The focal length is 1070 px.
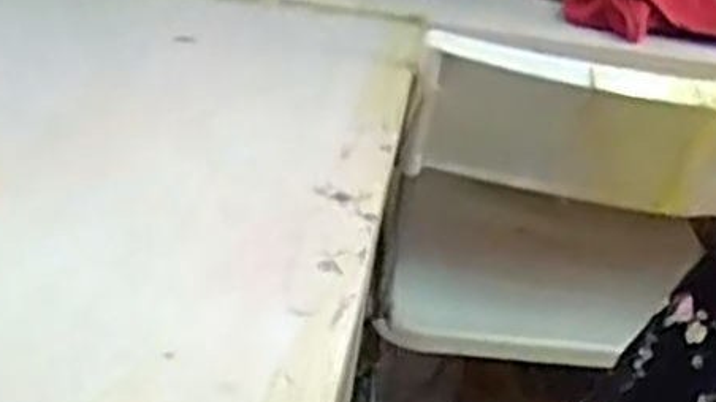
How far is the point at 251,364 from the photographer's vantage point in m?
0.467

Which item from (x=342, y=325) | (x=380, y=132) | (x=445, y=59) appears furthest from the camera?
(x=445, y=59)

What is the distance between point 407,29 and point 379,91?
18.1cm

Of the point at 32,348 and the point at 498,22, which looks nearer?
the point at 32,348

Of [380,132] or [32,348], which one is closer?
[32,348]

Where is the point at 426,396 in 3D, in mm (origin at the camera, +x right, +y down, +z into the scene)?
(108, 307, 1687)

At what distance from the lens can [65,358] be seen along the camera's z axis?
17.79 inches

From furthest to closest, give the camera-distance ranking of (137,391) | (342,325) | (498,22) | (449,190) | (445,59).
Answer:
(449,190) > (498,22) > (445,59) > (342,325) > (137,391)

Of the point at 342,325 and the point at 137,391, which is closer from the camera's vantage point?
the point at 137,391

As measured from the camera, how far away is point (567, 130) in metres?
0.892

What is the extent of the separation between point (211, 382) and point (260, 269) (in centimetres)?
10.7

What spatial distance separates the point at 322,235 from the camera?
58.1 centimetres

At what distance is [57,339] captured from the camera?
46.3 centimetres

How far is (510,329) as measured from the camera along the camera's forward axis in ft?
3.758

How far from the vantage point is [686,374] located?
28.6 centimetres

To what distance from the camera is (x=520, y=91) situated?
86.9 centimetres

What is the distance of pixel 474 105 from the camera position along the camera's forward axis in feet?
2.871

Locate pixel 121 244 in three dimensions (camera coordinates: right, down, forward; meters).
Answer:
(-0.122, 0.022, 0.551)

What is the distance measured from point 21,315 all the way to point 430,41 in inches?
17.65

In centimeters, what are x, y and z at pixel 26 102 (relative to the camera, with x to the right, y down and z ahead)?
(-23.7, -7.1, 76.3)

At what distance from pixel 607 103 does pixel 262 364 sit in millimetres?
493

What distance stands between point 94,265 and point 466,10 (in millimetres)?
608

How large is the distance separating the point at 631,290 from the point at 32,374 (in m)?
0.884
